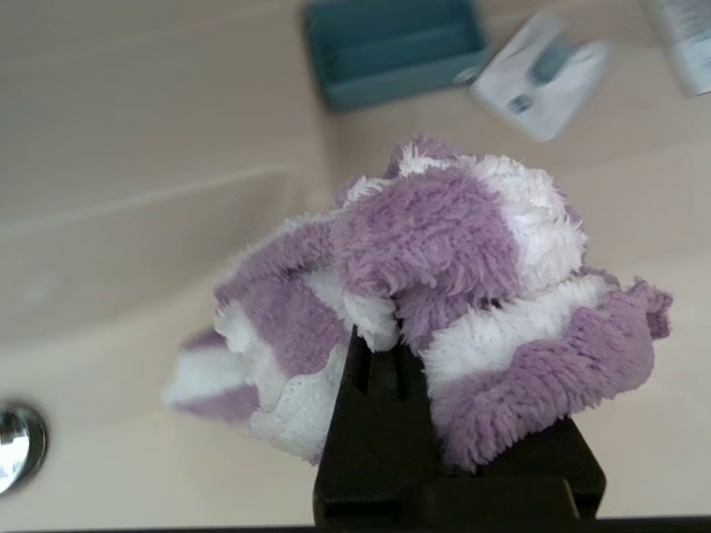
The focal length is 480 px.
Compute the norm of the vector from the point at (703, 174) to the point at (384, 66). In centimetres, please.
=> 23.1 centimeters
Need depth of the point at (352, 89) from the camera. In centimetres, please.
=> 33.9 centimeters
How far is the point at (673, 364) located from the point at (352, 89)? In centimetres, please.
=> 27.7 centimeters
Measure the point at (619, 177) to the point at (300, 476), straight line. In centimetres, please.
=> 28.9 centimeters
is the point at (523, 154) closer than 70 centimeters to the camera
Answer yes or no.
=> yes
